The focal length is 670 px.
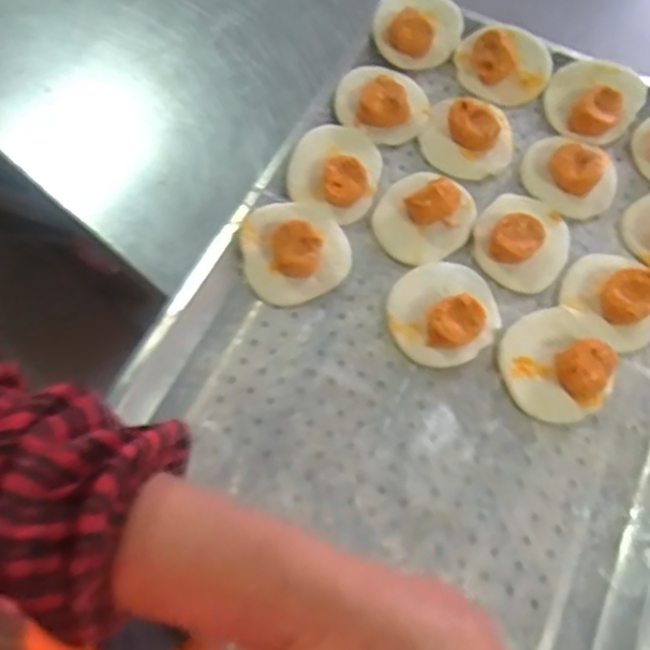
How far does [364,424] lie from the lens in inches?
19.53

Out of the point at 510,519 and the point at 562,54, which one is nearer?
the point at 510,519

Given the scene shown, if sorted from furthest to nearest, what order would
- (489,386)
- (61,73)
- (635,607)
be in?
1. (61,73)
2. (489,386)
3. (635,607)

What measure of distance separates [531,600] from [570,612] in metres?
0.024

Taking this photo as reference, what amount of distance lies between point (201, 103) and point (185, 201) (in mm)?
103

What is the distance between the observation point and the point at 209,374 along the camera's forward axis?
501 mm

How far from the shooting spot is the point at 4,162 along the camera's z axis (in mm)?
515

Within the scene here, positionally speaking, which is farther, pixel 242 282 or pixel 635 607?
pixel 242 282

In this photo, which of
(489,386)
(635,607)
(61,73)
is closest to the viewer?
(635,607)

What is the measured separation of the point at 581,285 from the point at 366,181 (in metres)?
0.193

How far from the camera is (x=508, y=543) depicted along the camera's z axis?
470mm

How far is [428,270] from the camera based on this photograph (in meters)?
0.541

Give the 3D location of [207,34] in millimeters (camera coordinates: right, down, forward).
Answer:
(-117, -290, 638)

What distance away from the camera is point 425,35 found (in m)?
0.618

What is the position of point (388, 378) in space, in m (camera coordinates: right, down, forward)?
(0.047, 0.038, 0.511)

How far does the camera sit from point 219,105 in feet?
1.994

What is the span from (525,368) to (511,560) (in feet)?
0.438

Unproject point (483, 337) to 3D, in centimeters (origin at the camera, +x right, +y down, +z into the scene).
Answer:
(12.1, 0.8, 52.2)

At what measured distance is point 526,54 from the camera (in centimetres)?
61.9

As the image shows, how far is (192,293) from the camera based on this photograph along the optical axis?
1.701 feet

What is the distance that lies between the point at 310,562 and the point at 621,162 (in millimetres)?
490

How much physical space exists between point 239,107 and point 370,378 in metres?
0.285

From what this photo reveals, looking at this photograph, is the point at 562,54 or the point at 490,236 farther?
the point at 562,54
